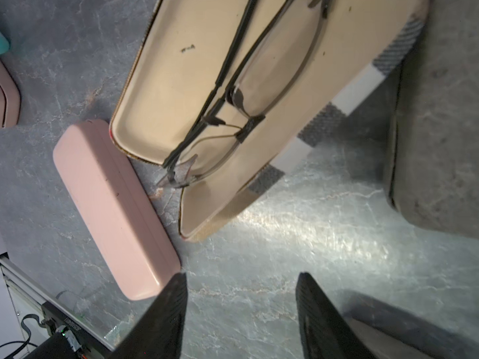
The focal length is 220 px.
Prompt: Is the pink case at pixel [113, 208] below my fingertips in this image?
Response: No.

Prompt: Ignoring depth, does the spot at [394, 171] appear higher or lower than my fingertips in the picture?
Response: Higher.

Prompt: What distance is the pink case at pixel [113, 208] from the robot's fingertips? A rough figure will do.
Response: 6in.

